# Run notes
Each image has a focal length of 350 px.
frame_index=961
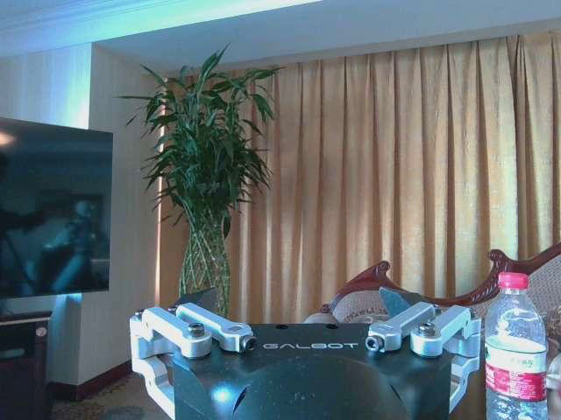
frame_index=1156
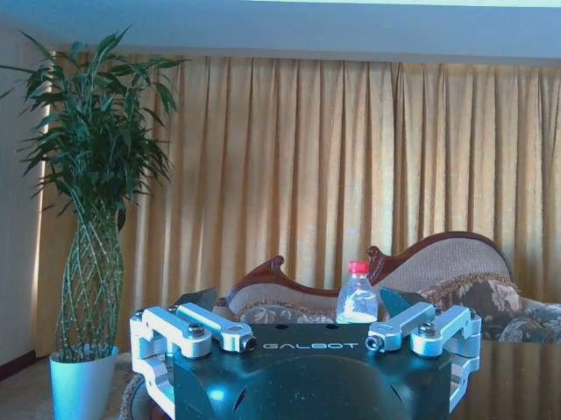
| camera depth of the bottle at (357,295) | 0.54 metres |
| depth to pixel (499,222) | 2.58 metres |
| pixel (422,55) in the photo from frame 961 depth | 2.40 metres |
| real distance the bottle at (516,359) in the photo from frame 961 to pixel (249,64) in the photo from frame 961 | 2.63 metres |
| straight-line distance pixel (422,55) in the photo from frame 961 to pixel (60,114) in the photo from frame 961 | 2.50 metres |
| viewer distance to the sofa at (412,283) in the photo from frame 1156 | 1.93 metres |
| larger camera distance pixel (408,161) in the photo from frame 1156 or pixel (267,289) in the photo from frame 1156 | Pixel (408,161) in the photo from frame 1156 |
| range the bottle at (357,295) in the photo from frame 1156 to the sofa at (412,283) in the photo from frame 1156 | 1.54 metres |
